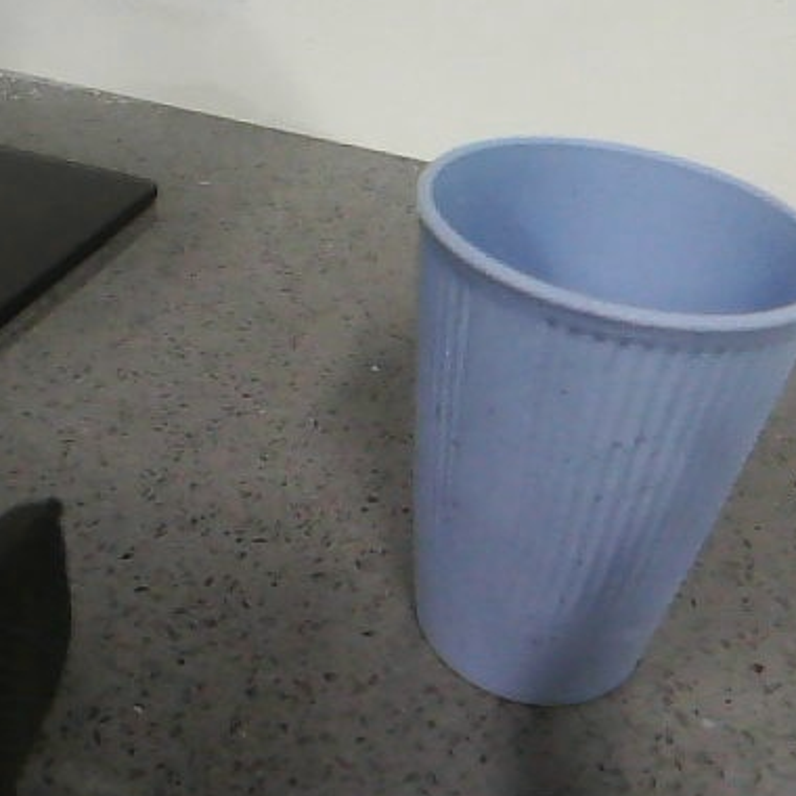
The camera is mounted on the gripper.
The real-world length of the pale blue ribbed cup comes to approximately 11.6 centimetres.
From the lens, the pale blue ribbed cup is about 16.7 centimetres away.
To fit around the pale blue ribbed cup, the fingers should spread 6.5 centimetres.
